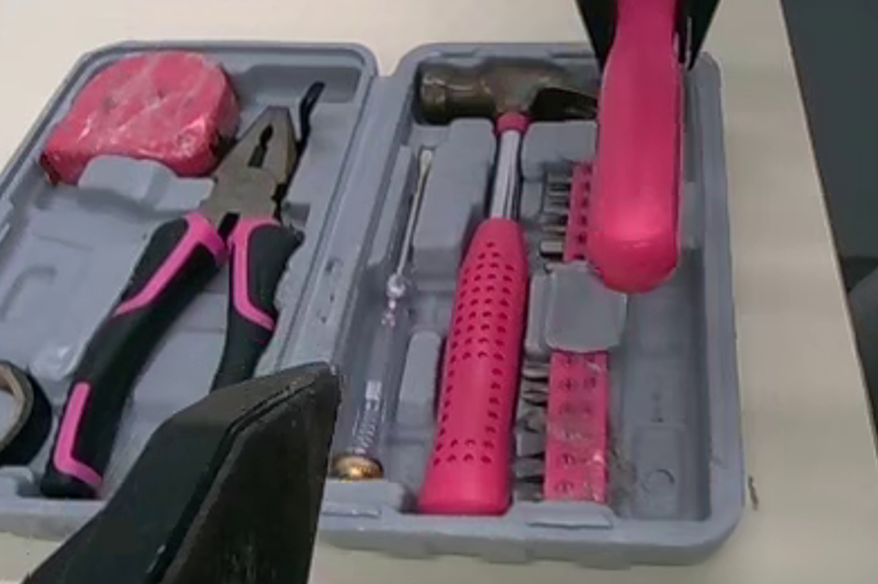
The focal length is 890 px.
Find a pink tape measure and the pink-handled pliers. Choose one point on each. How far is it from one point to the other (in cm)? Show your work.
Pink tape measure: pixel (138, 111), depth ~ 32.4 cm
Pink-handled pliers: pixel (189, 293), depth ~ 28.2 cm
Difference in the image plane ~ 7.8 cm
Depth difference = 32.4 - 28.2 = 4.2 cm
Straight-line distance = sqrt(difference in the image plane**2 + depth difference**2) = sqrt(7.8**2 + 4.2**2) = 8.9 cm
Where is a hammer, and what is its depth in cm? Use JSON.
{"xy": [479, 360], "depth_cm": 25.1}
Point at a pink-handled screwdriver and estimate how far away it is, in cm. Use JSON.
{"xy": [638, 138], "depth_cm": 17.3}
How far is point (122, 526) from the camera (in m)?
0.063
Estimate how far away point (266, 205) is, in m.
0.298
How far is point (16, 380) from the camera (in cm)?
25.9
